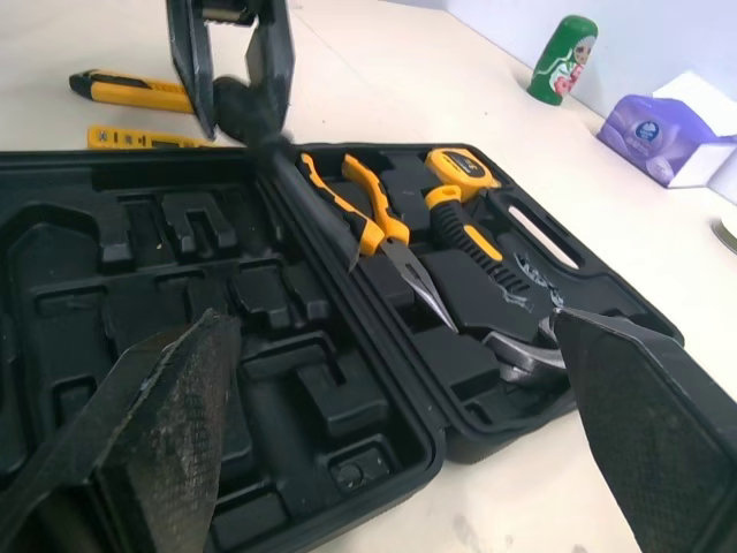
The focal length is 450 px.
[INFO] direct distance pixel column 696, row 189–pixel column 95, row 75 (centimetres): 65.2
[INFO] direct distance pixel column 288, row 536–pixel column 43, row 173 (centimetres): 22.2
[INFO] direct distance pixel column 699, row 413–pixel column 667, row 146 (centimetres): 58.1
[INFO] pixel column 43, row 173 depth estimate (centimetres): 23.6
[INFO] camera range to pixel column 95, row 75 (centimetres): 33.8
